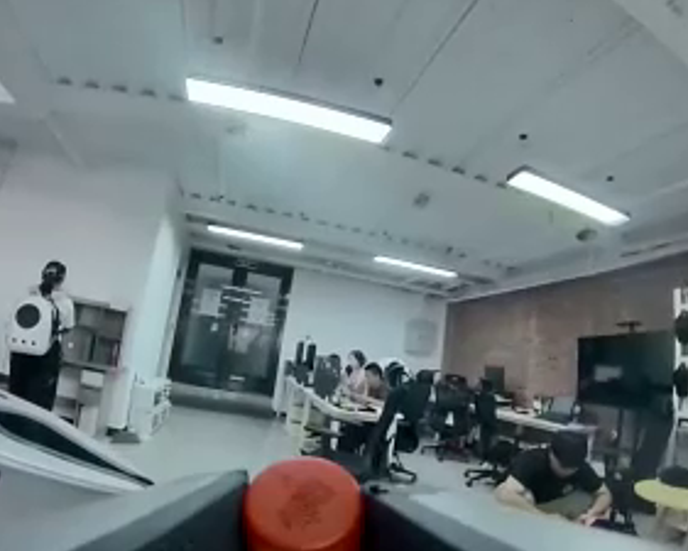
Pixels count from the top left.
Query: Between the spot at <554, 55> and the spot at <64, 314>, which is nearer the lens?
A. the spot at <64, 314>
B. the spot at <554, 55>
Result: B.
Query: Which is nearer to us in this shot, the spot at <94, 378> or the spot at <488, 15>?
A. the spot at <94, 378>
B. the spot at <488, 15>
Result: B.
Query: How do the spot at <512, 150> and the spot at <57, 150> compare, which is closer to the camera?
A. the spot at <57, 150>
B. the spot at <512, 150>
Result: B.
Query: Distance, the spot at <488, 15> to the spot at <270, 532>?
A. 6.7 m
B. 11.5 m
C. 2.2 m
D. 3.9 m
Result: C.
